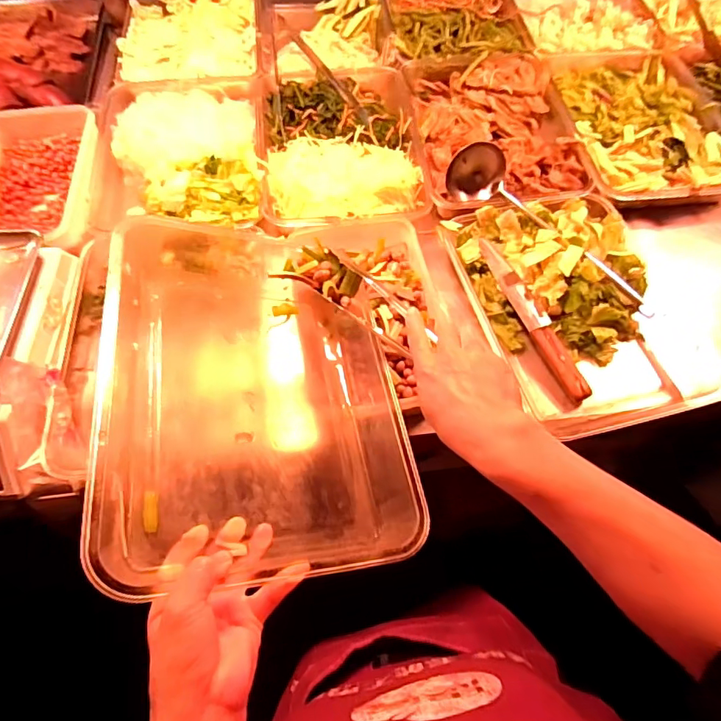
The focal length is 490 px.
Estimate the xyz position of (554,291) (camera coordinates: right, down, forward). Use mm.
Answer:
(258, -92, 654)

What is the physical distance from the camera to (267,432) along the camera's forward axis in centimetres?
69.2

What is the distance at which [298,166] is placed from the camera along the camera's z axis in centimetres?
74.6

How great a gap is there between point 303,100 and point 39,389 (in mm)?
612

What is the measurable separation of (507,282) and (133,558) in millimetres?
556

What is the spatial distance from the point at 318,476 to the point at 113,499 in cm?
17.3

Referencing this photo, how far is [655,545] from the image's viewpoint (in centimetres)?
30.4

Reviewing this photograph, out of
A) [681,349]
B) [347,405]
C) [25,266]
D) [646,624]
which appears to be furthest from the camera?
[681,349]

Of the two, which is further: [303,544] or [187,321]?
[187,321]

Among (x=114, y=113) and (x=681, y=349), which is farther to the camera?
(x=114, y=113)

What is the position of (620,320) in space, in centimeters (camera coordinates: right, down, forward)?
(33.9, -5.2, 64.3)

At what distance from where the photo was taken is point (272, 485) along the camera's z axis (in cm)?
43.3

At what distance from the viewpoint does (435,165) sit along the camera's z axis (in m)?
0.763

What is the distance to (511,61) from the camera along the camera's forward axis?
2.762 ft

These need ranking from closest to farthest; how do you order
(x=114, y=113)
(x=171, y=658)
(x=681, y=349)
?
(x=171, y=658) < (x=681, y=349) < (x=114, y=113)

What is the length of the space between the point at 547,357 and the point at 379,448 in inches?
11.66

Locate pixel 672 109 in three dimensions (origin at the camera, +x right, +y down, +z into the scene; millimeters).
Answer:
(514, -413, 814)

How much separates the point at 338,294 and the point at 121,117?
1.794 feet

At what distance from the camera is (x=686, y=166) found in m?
0.720

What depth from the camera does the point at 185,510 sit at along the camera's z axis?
39.5 cm

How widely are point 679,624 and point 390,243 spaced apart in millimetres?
532

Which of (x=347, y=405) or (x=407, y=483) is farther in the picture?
(x=347, y=405)

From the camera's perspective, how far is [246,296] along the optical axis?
0.677 meters
